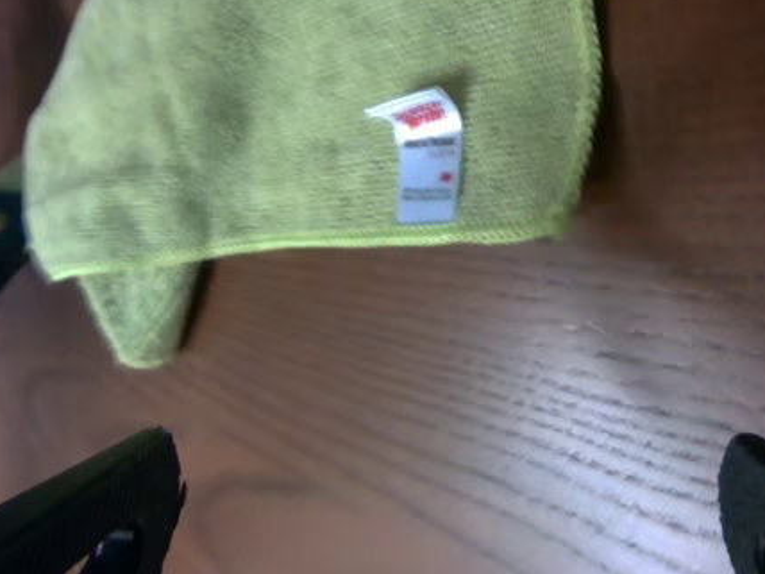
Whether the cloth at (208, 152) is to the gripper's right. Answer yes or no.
no
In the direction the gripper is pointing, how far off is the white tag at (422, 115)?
7.8 cm
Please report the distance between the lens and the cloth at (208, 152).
20.2 cm
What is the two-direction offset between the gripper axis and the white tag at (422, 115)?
0.6 cm to the left, 4.5 cm up
